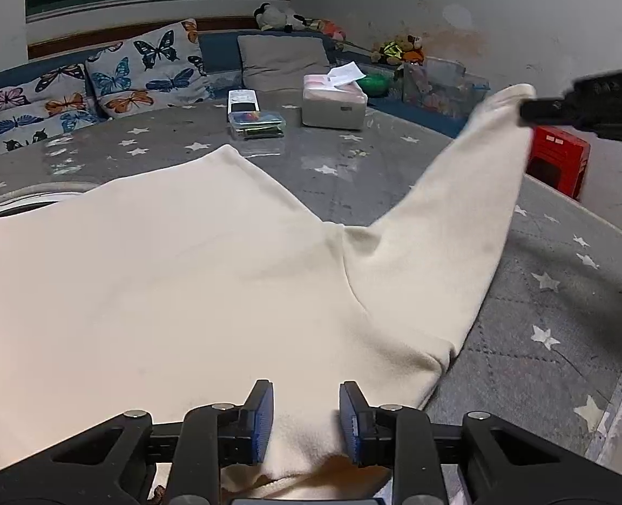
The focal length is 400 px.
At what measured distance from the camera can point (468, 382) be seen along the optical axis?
0.20 metres

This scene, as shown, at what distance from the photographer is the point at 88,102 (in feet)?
5.37

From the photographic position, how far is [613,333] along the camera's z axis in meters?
0.24

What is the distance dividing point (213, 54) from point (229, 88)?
22.5cm

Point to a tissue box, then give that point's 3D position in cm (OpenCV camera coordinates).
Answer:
(334, 103), at (3.2, -20.4, 52.3)

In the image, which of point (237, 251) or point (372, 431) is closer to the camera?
point (372, 431)

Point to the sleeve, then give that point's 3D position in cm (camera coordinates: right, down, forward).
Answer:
(461, 216), at (11.0, -2.8, 28.1)

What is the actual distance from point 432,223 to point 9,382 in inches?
11.45

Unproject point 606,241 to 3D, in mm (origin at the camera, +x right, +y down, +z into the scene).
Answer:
(330, -21, 363)

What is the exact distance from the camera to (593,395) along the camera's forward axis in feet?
0.62

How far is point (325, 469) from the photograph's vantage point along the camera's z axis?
0.14 meters

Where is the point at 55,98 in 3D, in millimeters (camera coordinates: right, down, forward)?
(-1158, -740, 1478)

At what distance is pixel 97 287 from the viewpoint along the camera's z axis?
23.1cm

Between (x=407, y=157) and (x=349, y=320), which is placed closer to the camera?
(x=349, y=320)

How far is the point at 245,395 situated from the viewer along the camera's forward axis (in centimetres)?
17.5

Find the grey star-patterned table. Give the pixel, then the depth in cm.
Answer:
[547,302], 26.0 cm

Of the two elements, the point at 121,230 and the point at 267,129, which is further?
the point at 267,129

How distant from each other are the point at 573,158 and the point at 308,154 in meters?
1.62

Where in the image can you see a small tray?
(256,122)

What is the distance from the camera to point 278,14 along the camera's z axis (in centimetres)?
227.7

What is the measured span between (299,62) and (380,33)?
0.64 m
